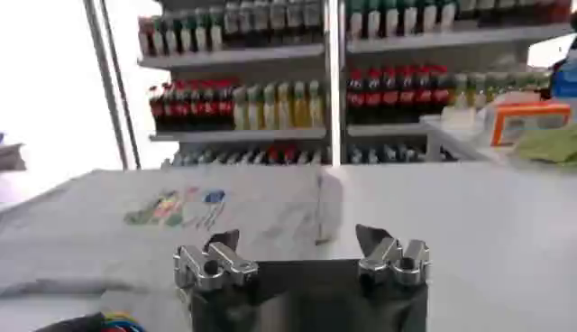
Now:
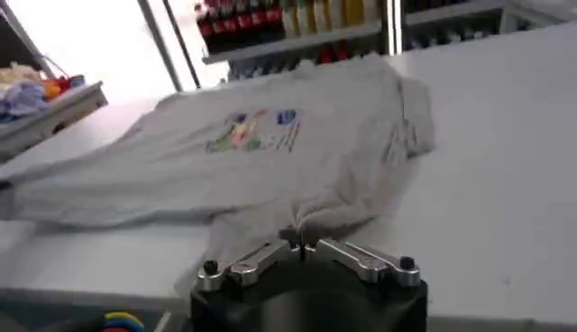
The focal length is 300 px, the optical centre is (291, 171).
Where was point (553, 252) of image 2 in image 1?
out of view
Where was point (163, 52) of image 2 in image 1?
[114, 123]
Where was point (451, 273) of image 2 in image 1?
out of view
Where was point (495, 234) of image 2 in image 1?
out of view
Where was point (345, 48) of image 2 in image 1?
[291, 147]
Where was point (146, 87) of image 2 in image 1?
[86, 154]
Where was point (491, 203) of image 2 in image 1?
out of view
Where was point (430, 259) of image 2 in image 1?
out of view
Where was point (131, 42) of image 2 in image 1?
[81, 108]
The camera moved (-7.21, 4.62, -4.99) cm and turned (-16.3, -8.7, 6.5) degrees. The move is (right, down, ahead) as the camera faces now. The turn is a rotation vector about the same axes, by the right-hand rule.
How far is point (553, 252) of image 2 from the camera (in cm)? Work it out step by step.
Same point in image 1: out of view, so can't triangulate
Depth ~ 22.2 cm
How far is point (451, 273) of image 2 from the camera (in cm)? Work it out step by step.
Same point in image 1: out of view, so can't triangulate
Depth ~ 22.7 cm
